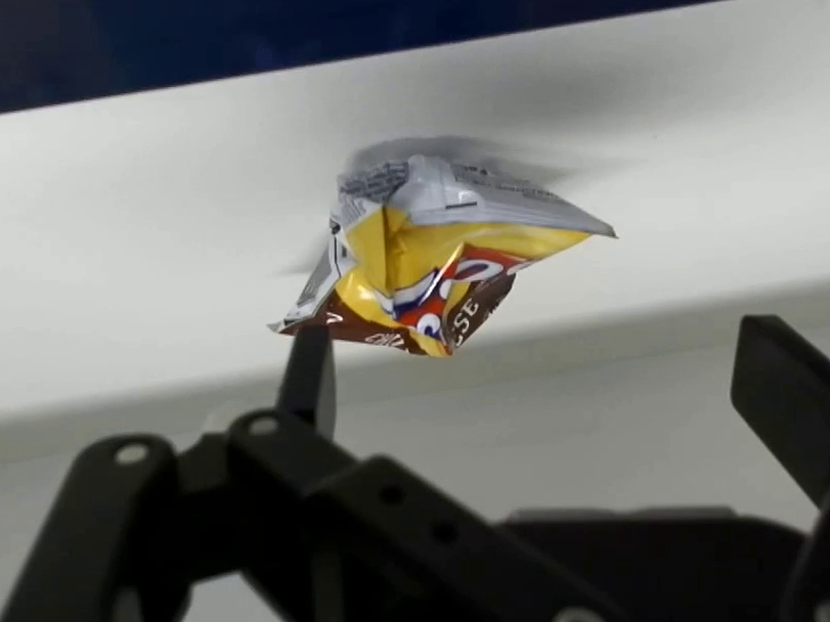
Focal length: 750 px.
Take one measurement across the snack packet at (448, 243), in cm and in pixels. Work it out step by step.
Real size ≈ 7.9 cm
Edge pixels: (431, 355), (461, 160)
Apparent size = √((461 - 431)² + (355 - 160)²) = 197 px
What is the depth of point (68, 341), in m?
0.382
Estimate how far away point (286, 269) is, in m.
0.355
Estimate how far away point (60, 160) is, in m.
0.270
